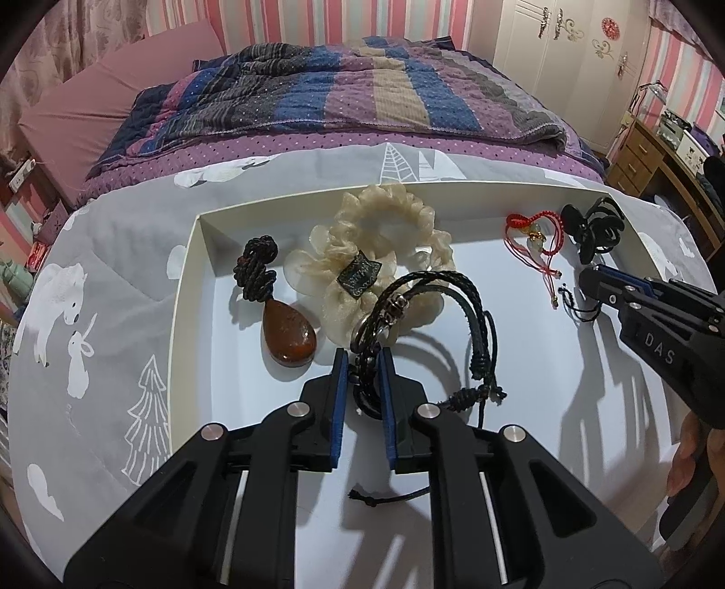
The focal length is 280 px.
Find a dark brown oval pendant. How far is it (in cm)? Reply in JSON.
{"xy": [290, 338], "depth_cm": 12.8}
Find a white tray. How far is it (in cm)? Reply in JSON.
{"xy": [577, 389], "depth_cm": 12.1}
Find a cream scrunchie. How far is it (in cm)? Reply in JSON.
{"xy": [311, 275], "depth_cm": 13.2}
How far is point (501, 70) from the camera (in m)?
1.398
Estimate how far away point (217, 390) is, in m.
0.120
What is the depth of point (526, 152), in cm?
72.5
